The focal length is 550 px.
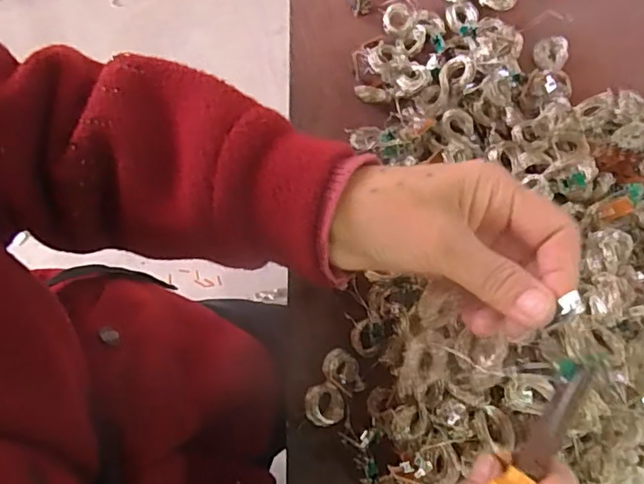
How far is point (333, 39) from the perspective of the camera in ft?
1.544

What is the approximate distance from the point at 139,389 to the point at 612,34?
0.506 metres

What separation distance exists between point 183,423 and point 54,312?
0.626 ft

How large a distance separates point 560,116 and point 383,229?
0.701 ft

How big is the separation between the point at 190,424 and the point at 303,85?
0.304m

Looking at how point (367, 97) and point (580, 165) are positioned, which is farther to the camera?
point (367, 97)

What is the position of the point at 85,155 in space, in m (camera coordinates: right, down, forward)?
(-0.124, -0.045, 0.287)

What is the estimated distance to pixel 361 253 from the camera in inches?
10.52

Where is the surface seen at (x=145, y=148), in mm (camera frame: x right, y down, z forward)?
(-90, -47, 279)

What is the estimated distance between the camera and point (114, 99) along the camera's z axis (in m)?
0.284

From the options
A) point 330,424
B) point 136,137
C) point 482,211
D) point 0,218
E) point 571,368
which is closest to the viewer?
point 571,368

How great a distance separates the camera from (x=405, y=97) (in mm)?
439

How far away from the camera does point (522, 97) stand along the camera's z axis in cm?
43.7

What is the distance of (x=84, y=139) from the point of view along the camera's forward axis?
0.932ft

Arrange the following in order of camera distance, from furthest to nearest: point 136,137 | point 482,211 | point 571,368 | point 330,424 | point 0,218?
point 330,424
point 0,218
point 136,137
point 482,211
point 571,368

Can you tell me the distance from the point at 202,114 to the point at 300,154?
55 millimetres

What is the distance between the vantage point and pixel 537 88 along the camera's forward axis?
0.416m

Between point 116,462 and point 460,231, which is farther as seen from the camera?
point 116,462

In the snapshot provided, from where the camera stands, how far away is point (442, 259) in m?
0.247

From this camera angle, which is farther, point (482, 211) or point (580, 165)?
point (580, 165)

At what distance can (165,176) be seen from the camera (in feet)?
0.918

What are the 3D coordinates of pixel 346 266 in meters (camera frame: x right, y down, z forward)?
(0.013, 0.013, 0.292)

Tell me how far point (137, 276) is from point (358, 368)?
29.6 centimetres
